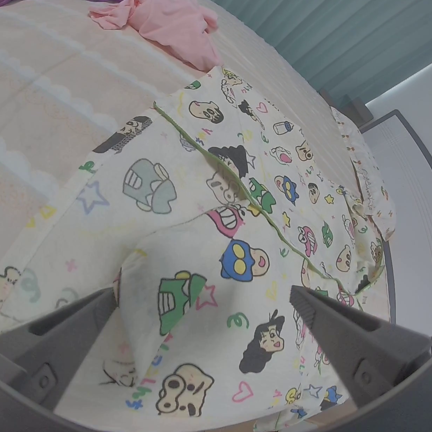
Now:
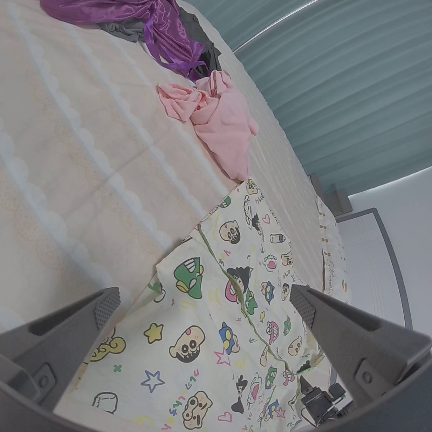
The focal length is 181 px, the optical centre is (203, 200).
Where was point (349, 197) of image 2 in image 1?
[366, 105]
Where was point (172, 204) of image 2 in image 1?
[113, 88]
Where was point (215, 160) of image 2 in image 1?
[172, 54]
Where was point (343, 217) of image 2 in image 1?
[366, 127]
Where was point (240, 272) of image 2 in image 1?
[230, 151]
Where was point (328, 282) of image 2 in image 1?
[365, 191]
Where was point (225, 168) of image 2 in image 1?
[186, 57]
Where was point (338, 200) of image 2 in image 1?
[356, 110]
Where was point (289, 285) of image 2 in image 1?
[317, 185]
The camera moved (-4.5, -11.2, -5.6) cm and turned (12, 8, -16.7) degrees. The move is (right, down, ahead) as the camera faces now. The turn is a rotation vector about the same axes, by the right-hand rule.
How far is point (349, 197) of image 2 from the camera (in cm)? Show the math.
In image 1: (366, 105)
Lens distortion: too large to triangulate
Depth ≈ 145.9 cm
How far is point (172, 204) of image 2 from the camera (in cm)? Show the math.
In image 1: (113, 88)
Lens distortion: too large to triangulate
Depth ≈ 22.4 cm
